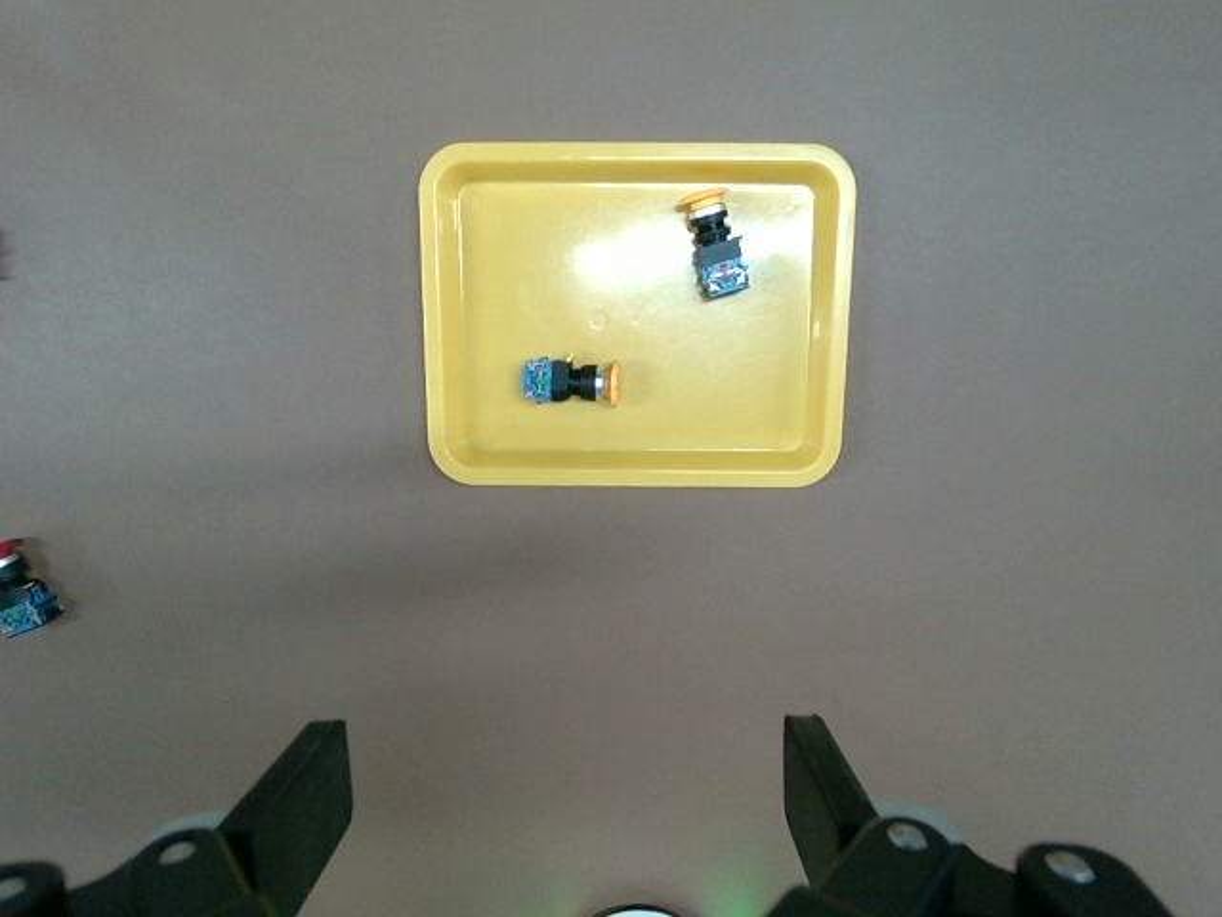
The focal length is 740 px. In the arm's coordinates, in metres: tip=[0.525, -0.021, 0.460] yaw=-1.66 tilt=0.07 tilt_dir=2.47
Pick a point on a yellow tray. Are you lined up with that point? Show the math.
Yellow tray: pixel (631, 469)
Going straight down, the gripper lands at: (618, 437)
Offset right in the image ≈ 0.010 m
Offset up in the image ≈ -0.023 m
Image right, in the arm's axes = (cos(yaw), sin(yaw)) = (cos(-1.66), sin(-1.66)) = (-0.089, -0.996)
Image up, in the arm's axes = (-sin(yaw), cos(yaw)) = (0.996, -0.089)
Move = offset right * image right + offset up * image up = 0.010 * (-0.089, -0.996) + (-0.023) * (0.996, -0.089) = (-0.024, -0.008) m
New position = tip + move = (0.525, -0.021) + (-0.024, -0.008) = (0.501, -0.029) m
Length of the move = sqrt((-0.024)^2 + (-0.008)^2) = 0.025 m
Lined up (within 0.02 m)? 0.025 >= 0.02, so no
